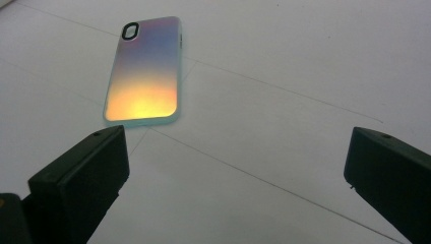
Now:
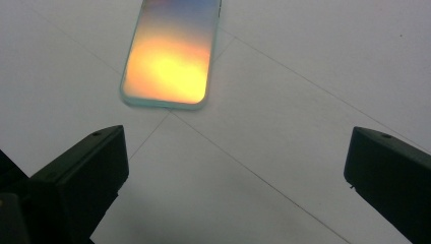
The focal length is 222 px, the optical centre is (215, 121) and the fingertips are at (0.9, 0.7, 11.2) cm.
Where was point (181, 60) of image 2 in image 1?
[153, 85]
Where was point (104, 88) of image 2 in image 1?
[89, 119]
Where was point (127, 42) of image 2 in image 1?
[107, 80]
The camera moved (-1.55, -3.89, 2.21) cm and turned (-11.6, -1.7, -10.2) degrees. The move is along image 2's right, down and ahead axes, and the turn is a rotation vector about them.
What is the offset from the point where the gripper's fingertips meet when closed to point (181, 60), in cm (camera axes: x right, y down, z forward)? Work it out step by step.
In image 1: (153, 85)
Lens distortion: small
Corrected for the turn = (153, 85) rotated by (11.6, 1.7, 10.2) degrees = (168, 27)
Disparity in y = 27 - 60 = -33 px
Pixels from centre = 27 - 121 = -94 px
Depth = (focal length · move down - pixels from centre · move ahead) / disparity = (222 · (-3.89) - (-94) · 2.21) / (-33) = (-863.58 - (-207.74)) / (-33) = -655.84 / (-33) = 19.9 cm
Right of the camera = (x - centre x) · depth / focal length = (181 - 215) · 19.9 / 222 = -3.0 cm
Down from the camera = (y - centre y) · depth / focal length = (60 - 121) · 19.9 / 222 = -5.5 cm
Offset = (right, down, depth) - fingertips = (-3.0, -5.5, 19.9) - (0.9, 0.7, 11.2) = (-3.9, -6.2, 8.7) cm
Between the fingers? no
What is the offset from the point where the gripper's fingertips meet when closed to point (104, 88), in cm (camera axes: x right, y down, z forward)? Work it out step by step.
In image 1: (89, 119)
Lens distortion: small
Corrected for the turn = (89, 119) rotated by (11.6, 1.7, 10.2) degrees = (100, 52)
Disparity in y = 52 - 88 = -36 px
Pixels from centre = 52 - 121 = -69 px
Depth = (focal length · move down - pixels from centre · move ahead) / disparity = (222 · (-3.89) - (-69) · 2.21) / (-36) = (-863.58 - (-152.49)) / (-36) = -711.09 / (-36) = 19.8 cm
Right of the camera = (x - centre x) · depth / focal length = (104 - 215) · 19.8 / 222 = -9.9 cm
Down from the camera = (y - centre y) · depth / focal length = (88 - 121) · 19.8 / 222 = -2.9 cm
Offset = (right, down, depth) - fingertips = (-9.9, -2.9, 19.8) - (0.9, 0.7, 11.2) = (-10.8, -3.6, 8.6) cm
Between the fingers? no
